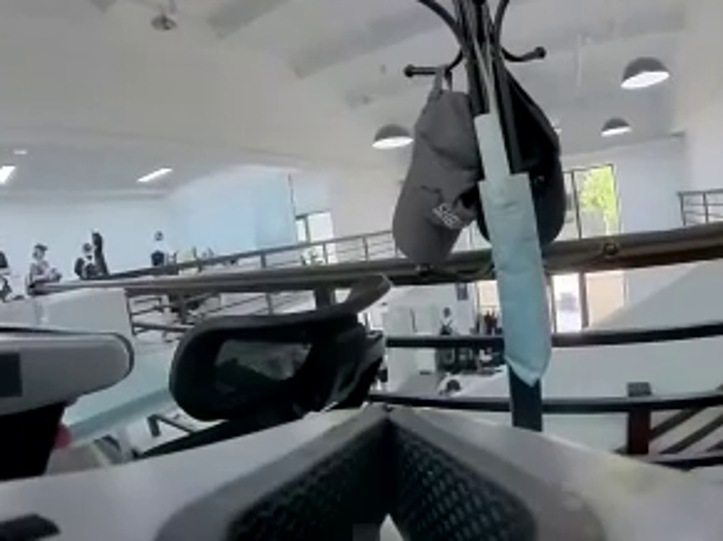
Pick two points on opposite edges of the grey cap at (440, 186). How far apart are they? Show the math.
Physical size ≈ 26.4 cm
Endpoints: (423, 261), (463, 94)
Size in the image = √((463 - 423)² + (261 - 94)²) = 172 px
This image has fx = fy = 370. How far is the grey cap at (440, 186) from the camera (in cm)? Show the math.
Depth = focal length × physical size / size in the image = 370 × 26.4 / 172 = 56.8 cm
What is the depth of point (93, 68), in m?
3.352
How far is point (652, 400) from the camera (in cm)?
80.1
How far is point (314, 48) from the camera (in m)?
4.639
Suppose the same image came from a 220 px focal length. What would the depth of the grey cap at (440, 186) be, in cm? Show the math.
Depth = focal length × physical size / size in the image = 220 × 26.4 / 172 = 33.8 cm
